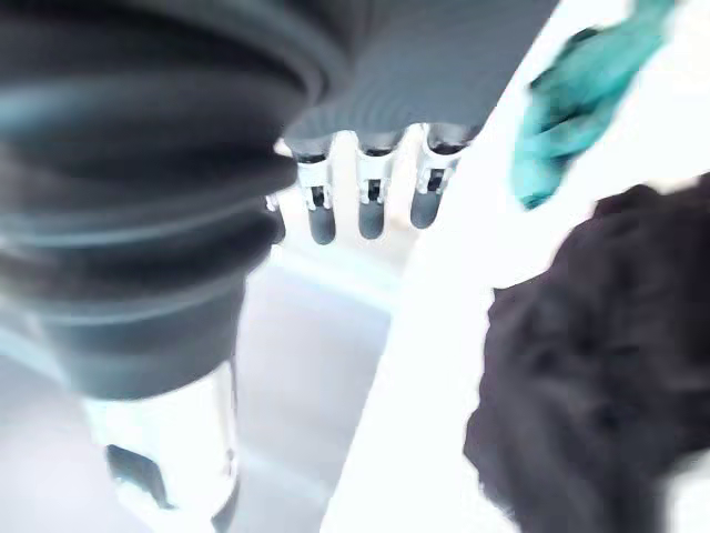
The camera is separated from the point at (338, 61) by 90 millimeters.
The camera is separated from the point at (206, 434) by 136 millimeters.
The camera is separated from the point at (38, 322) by 94 millimeters.
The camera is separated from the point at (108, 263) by 86 millimeters.
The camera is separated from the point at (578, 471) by 156 millimeters.
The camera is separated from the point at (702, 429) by 131 millimeters.
